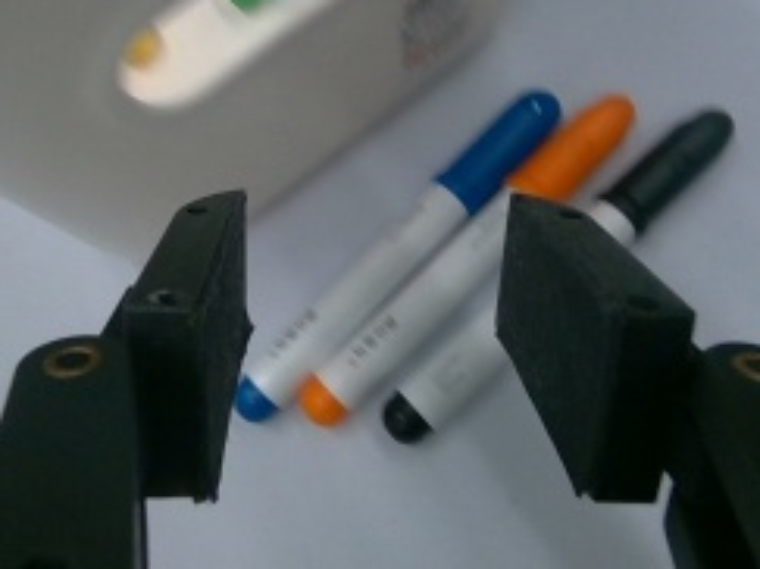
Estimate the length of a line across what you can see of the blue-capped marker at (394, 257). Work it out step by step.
Actual size: about 13.5 cm
Edge pixels: (241, 413), (553, 97)
Apparent size = sqrt((553 - 241)^2 + (413 - 97)^2) = 444 px
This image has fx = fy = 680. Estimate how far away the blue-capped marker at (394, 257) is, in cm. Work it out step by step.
Distance = focal length * actual size / apparent size = 680 * 13.5 / 444 = 20.7 cm
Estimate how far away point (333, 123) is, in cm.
20.4
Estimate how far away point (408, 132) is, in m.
0.231
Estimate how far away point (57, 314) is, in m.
0.230
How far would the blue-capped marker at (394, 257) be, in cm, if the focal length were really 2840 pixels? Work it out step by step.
Distance = focal length * actual size / apparent size = 2840 * 13.5 / 444 = 86.4 cm
